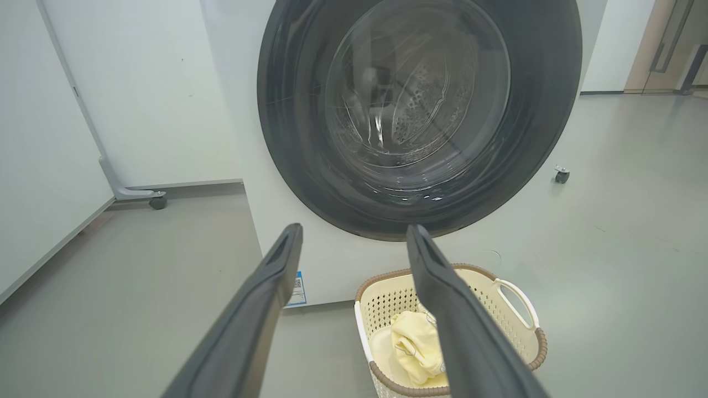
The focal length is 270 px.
Can you tell if the spot at column 606, row 348 is closer to the camera than the spot at column 471, row 42? Return a boolean.
Answer:
false
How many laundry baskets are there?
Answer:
There is one laundry basket.
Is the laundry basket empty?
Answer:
No, there is a pale yellow cloth inside it.
Of the two, the spot at column 206, row 309 and the spot at column 630, row 174, which one is farther back? Answer in a sentence.
Answer:
That would be the spot at column 630, row 174.
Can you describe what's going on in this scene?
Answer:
Two dark gripper fingers reach toward a white front-loading washing machine with a large, dark round door. On the grey floor in front of it sits a cream laundry basket with brown trim, holding a pale yellow cloth. White panels stand to the left, and the shiny floor stretches away to the right.
Which one is more distant from the lens: the spot at column 605, row 301 or the door seen at column 287, row 137? Answer in a sentence.
Answer:
That's the spot at column 605, row 301.
Which sits closer to the camera, the spot at column 141, row 293 or the spot at column 361, row 16, in this frame? Answer in a sentence.
Answer:
The spot at column 361, row 16 is in front.
